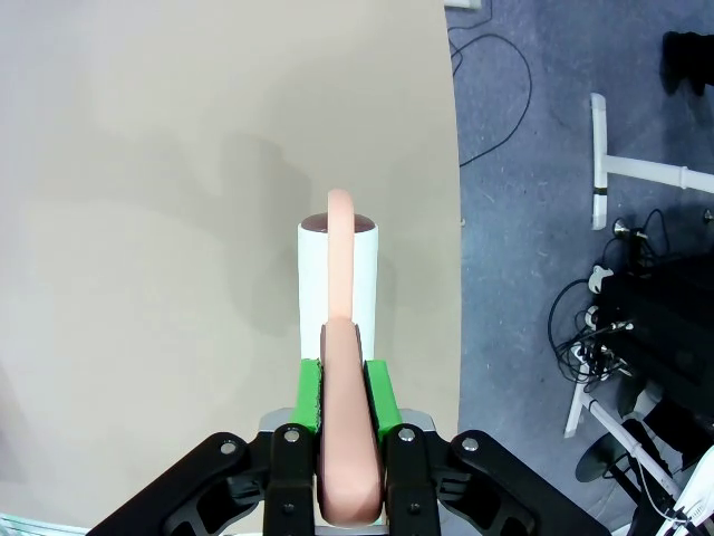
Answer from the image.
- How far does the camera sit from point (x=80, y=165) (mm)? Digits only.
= 240
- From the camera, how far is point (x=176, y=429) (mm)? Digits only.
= 318
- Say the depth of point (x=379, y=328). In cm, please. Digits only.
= 31.5
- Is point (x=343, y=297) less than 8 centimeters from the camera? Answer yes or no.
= No.
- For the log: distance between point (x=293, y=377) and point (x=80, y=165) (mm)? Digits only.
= 235
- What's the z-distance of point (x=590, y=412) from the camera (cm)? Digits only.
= 144.1
